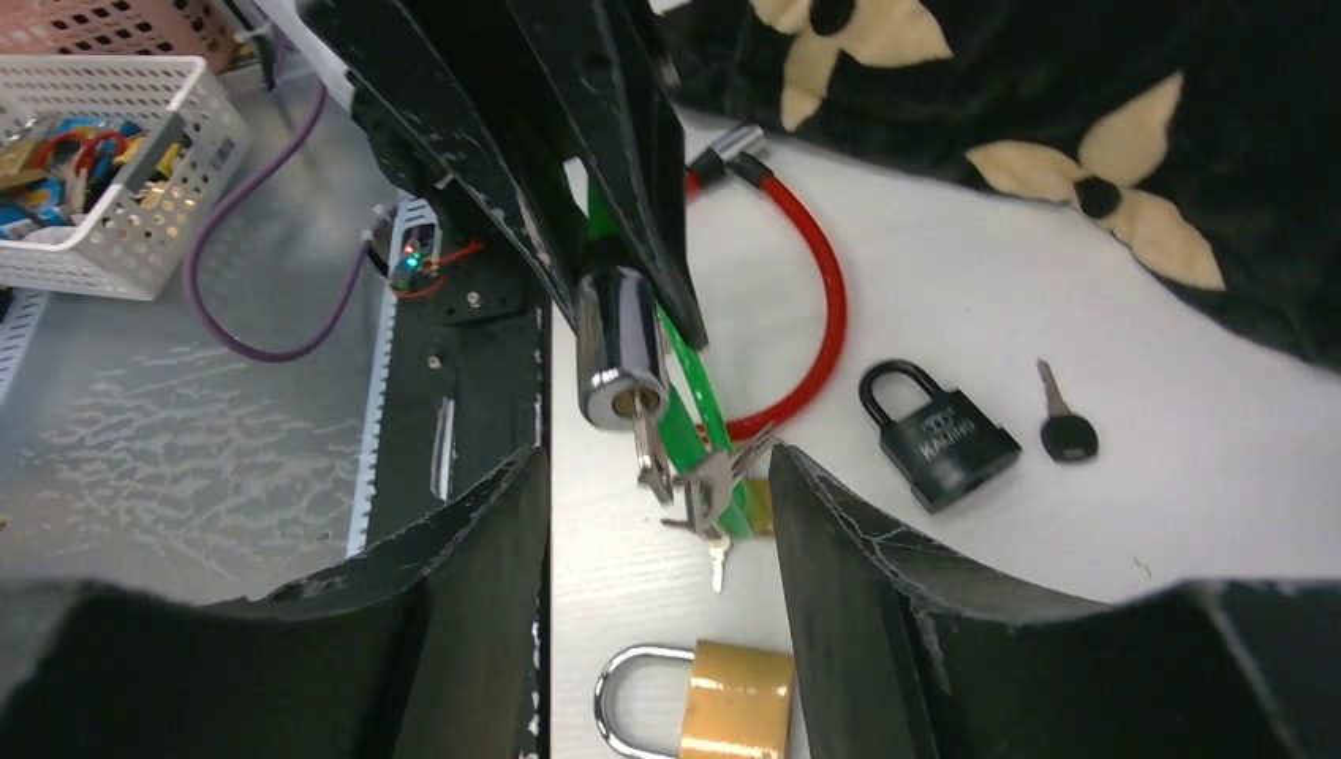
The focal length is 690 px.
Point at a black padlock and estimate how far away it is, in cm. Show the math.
Pixel: (948, 449)
Opposite edges: (886, 455), (967, 397)
Size in the image = √((967 - 886)² + (455 - 397)²) = 100 px
True size ≈ 5.3 cm
Distance from the camera = focal length · true size / size in the image = 690 · 5.3 / 100 = 36.6 cm
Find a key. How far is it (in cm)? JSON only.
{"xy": [1068, 435], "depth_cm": 36.5}
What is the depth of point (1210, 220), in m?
0.358
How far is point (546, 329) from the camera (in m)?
0.479
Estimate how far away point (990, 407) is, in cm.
38.7
